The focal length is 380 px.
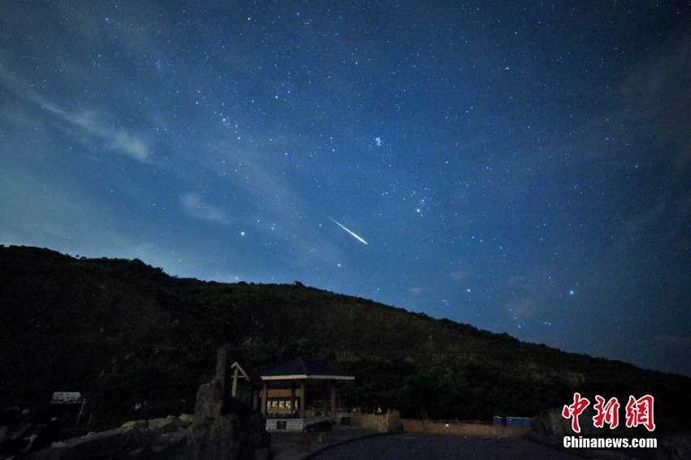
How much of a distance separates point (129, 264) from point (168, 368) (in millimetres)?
51799

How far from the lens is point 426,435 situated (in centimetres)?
2412

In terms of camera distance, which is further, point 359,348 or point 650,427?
point 359,348

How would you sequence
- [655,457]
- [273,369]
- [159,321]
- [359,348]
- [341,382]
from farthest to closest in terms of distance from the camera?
[359,348] > [159,321] > [341,382] > [273,369] > [655,457]

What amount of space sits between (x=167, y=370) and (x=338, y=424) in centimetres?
1496

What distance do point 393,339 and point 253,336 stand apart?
24.2 meters

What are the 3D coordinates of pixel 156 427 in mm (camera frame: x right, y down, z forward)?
(-7108, 7399, 14461)

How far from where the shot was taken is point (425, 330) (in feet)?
234

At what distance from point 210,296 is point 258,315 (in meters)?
12.1

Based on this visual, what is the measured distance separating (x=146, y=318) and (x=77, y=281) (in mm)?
12542

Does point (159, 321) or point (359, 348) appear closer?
point (159, 321)

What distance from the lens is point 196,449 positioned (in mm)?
11898

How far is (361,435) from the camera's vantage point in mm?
22266

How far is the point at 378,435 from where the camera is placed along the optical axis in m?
23.7

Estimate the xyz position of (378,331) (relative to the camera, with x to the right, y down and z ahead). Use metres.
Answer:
(5.99, 18.48, 69.94)

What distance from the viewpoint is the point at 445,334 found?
70.4m

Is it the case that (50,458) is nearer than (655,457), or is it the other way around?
(50,458)

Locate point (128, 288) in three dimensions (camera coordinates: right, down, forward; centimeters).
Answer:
(-3243, 873, 5734)

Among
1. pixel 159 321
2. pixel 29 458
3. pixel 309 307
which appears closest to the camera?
pixel 29 458

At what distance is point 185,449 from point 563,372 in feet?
171

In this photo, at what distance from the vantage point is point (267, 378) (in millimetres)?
26562

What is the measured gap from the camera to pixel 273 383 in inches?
1148

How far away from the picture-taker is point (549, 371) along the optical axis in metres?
48.9
